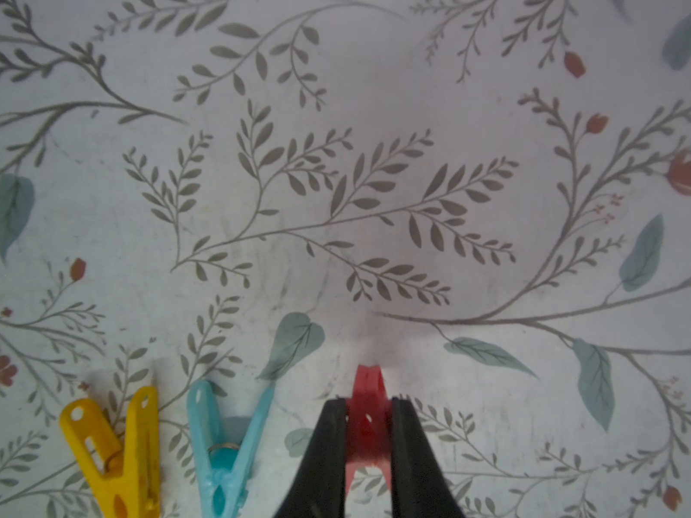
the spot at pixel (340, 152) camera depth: 4.5 inches.
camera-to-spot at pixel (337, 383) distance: 4.8 inches.
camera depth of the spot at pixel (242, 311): 4.8 inches.
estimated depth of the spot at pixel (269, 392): 4.8 inches.
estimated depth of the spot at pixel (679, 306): 4.4 inches.
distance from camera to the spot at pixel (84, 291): 4.9 inches.
